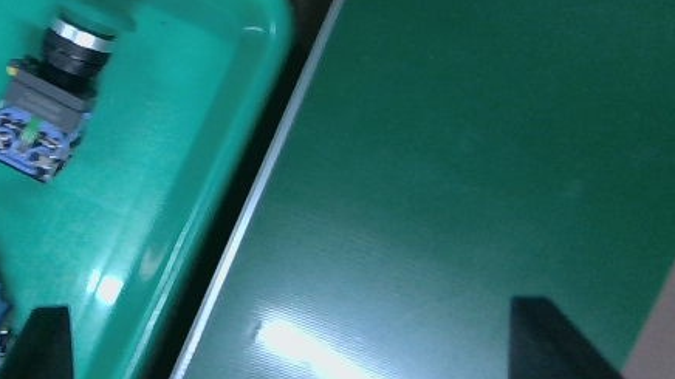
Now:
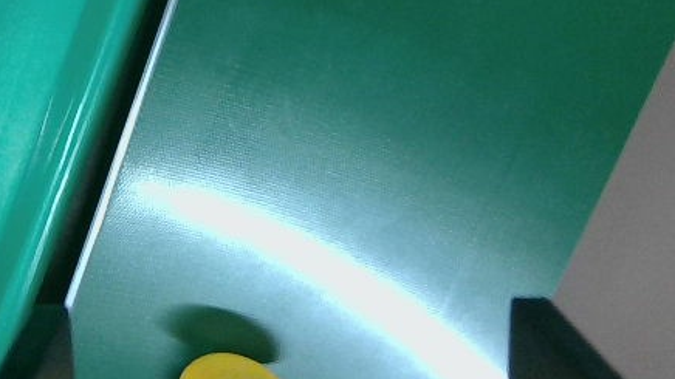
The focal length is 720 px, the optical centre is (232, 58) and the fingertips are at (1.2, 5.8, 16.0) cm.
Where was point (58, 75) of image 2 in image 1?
[178, 173]
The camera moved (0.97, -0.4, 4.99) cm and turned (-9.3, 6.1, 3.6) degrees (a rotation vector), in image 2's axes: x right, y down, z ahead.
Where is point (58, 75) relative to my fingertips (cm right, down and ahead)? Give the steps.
Match in image 1: (178, 173)
Lens distortion: small
Without the rotation = (178, 173) rotated by (9.3, -6.1, -3.6) degrees = (105, 61)
Parallax in x = 105 - 58 = 47 px
Pixels from centre = 105 - 232 = -127 px
Depth = (focal length × move right - pixels from centre × move ahead) / parallax = (720 × 0.97 - (-127) × 4.99) / 47 = (698.4 - (-633.73)) / 47 = 1332.13 / 47 = 28.3 cm
Right of the camera = (x - centre x) × depth / focal length = (58 - 232) × 28.3 / 720 = -6.8 cm
Down from the camera = (y - centre y) × depth / focal length = (75 - 58) × 28.3 / 720 = 0.7 cm
Offset = (right, down, depth) - fingertips = (-6.8, 0.7, 28.3) - (1.2, 5.8, 16.0) = (-8.0, -5.1, 12.3) cm
Would closing now pinch that exact spot? no
